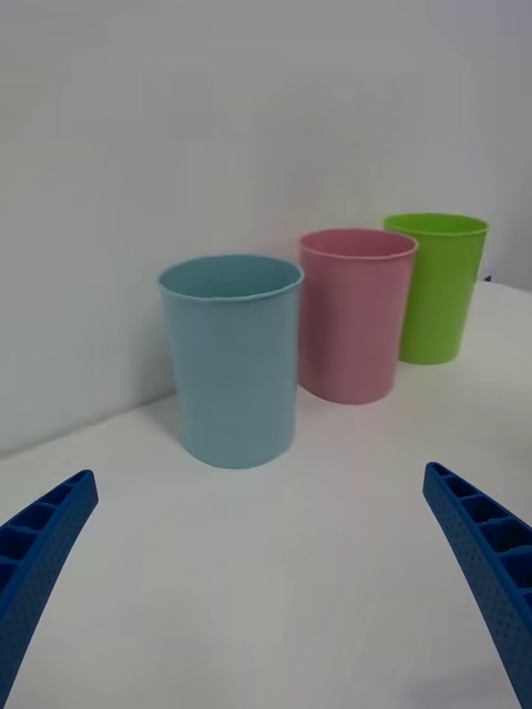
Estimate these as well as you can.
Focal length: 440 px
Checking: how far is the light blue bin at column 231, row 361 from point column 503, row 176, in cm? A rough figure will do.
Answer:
86 cm
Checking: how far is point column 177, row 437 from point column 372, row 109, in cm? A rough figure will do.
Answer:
59 cm
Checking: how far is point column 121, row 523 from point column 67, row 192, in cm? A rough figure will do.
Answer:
37 cm
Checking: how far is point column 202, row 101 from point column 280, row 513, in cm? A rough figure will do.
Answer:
50 cm
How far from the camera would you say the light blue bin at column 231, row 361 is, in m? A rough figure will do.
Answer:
0.46 m
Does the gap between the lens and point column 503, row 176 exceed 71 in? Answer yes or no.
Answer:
no
